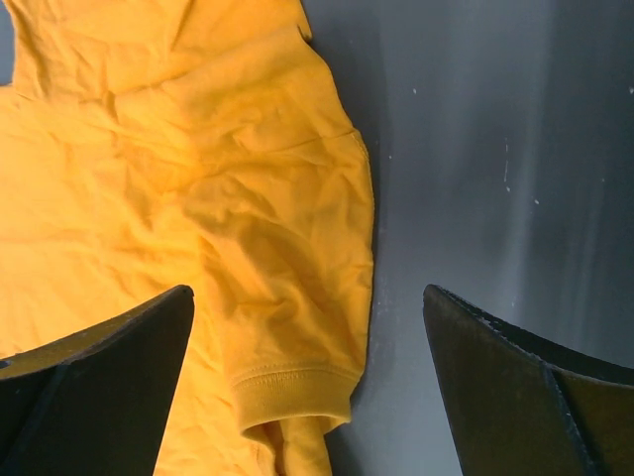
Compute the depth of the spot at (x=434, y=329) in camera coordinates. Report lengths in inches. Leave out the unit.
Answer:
5.4
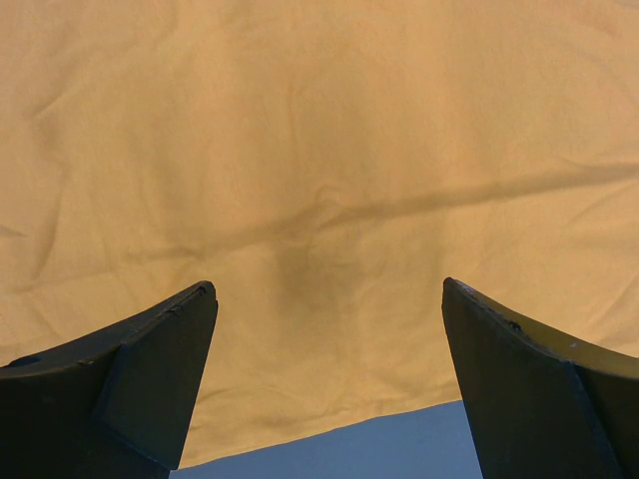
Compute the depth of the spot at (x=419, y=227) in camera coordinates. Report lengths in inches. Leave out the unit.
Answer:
8.4
